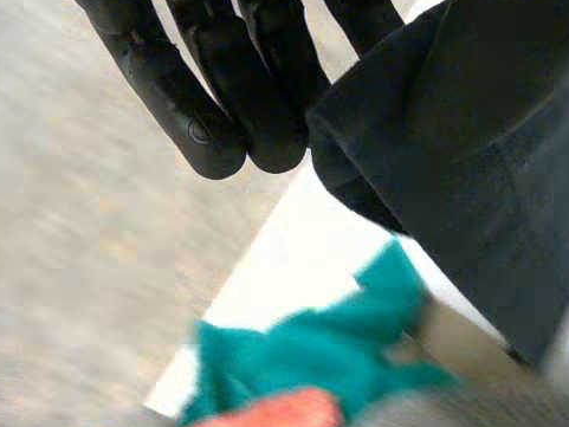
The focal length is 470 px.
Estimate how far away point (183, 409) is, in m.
0.302
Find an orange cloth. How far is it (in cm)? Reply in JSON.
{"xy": [288, 425], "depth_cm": 22.4}
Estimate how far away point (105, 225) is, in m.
0.546
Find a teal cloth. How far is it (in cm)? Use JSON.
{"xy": [330, 348], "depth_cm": 27.0}
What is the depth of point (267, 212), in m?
0.628
